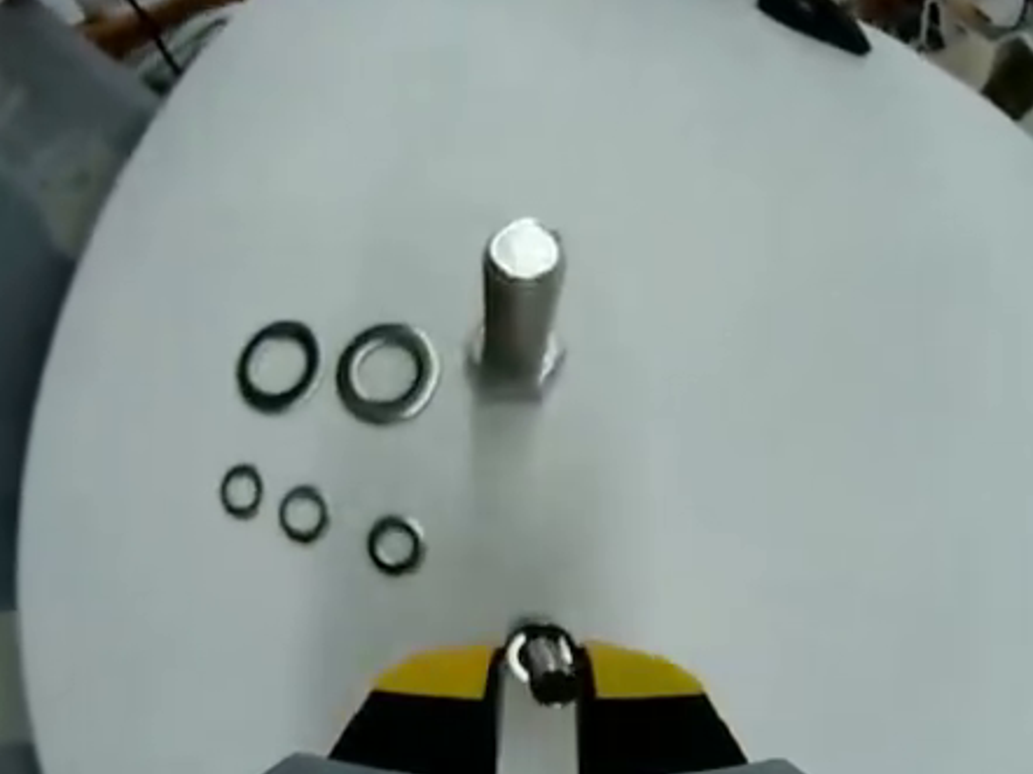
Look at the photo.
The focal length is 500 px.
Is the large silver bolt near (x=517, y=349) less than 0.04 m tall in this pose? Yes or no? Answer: no
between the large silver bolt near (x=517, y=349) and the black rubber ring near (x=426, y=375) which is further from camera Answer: The black rubber ring is more distant.
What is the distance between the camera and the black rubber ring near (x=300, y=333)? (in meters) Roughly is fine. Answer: That's 0.16 m.
